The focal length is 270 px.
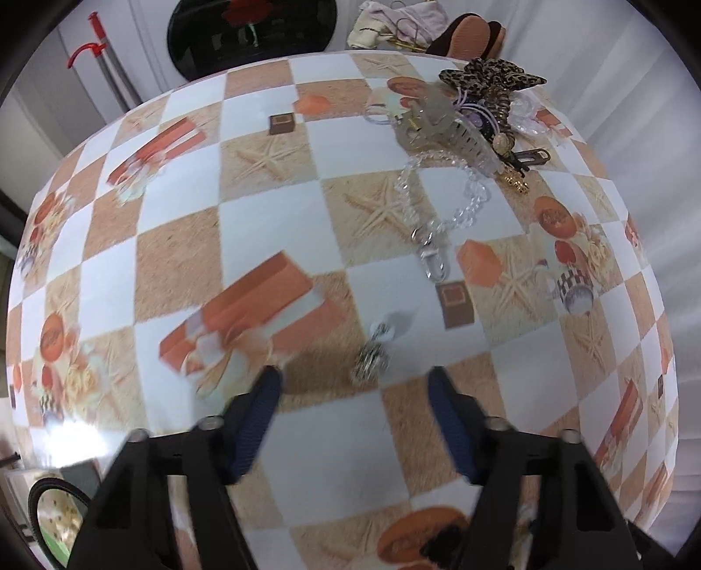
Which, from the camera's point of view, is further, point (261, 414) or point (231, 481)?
point (261, 414)

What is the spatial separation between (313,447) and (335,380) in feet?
0.118

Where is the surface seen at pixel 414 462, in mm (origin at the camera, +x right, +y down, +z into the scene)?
(31, 82, 117)

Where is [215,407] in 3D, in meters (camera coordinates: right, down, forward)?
(-0.070, 0.054, 0.117)

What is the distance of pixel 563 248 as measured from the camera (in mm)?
163

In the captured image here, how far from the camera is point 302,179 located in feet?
0.513

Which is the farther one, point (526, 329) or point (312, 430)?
point (526, 329)

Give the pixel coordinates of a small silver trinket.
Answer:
(372,352)

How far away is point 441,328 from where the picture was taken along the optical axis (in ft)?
0.451

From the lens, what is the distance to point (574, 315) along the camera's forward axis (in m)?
0.148

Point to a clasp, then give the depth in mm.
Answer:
(423, 236), 152 mm

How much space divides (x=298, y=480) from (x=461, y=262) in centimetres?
14.8

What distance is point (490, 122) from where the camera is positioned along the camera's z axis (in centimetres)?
16.8

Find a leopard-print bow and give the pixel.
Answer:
(490,80)

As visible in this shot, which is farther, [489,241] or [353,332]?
[489,241]

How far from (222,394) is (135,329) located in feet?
0.233

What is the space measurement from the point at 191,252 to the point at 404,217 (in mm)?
129

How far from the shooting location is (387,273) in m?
0.143

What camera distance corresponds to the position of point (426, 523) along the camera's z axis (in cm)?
10.6

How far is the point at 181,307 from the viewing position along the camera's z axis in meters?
0.129
